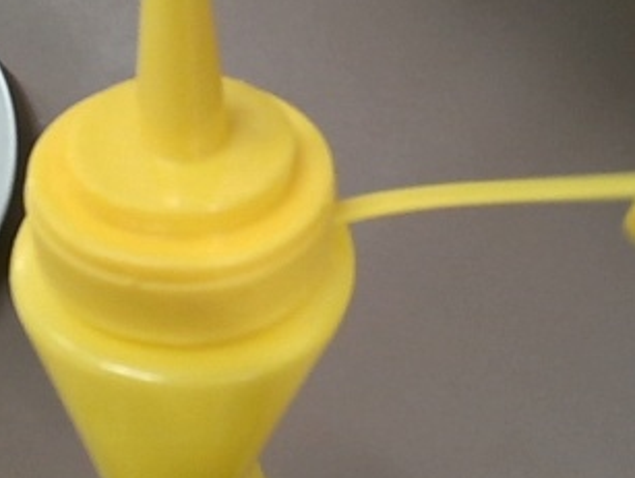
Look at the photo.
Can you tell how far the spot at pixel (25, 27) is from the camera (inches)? approximately 16.4 in
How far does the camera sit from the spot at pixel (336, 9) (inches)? approximately 16.1 in
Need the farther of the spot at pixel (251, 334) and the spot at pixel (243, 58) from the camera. the spot at pixel (243, 58)
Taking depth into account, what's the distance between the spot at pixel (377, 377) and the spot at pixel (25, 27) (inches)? approximately 10.2 in
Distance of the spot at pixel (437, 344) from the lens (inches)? approximately 15.1 in
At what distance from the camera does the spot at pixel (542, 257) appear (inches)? approximately 15.2 in
